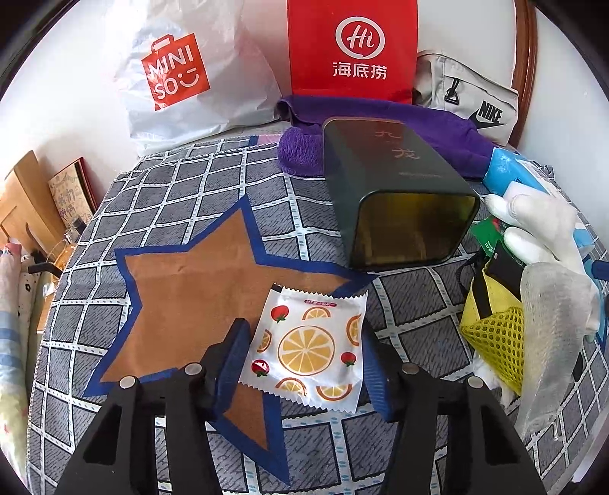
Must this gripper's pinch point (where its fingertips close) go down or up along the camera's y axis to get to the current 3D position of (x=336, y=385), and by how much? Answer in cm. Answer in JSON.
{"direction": "down", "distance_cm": 2.4}

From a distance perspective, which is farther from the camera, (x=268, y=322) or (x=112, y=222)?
(x=112, y=222)

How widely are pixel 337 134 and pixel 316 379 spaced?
0.157 metres

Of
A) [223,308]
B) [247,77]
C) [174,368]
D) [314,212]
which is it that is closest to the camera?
[174,368]

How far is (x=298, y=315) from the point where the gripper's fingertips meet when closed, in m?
0.008

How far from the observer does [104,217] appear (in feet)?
0.619

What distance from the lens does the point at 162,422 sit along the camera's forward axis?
87 millimetres

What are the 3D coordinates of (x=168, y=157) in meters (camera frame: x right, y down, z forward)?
(-0.186, -0.152, 0.266)

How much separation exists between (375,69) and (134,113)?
1.294 feet

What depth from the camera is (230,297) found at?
0.441 ft

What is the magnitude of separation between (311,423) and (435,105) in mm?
535

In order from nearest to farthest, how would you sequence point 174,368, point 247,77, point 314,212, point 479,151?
point 174,368 < point 314,212 < point 247,77 < point 479,151

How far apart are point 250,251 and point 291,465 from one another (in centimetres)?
13.1

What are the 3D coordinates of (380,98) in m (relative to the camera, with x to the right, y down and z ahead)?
(0.143, -0.299, 0.324)

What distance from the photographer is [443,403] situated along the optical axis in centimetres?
5.8

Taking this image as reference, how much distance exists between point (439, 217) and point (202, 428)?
14.4 cm

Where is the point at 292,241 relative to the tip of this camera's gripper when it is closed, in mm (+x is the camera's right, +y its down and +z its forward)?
(-5, -50, 29)

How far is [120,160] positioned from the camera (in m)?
0.413

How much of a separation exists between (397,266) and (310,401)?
101mm

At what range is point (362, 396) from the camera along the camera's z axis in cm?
9.8

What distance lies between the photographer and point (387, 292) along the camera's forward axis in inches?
5.32

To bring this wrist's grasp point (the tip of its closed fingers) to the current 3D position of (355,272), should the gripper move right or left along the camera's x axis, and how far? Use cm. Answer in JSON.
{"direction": "right", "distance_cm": 3.5}

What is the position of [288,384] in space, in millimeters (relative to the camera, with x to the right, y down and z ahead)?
(-6, 58, 103)

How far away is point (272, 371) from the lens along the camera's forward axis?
10.8cm

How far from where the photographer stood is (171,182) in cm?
22.6

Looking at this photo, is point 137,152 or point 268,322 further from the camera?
point 137,152

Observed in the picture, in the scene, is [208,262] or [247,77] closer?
[208,262]
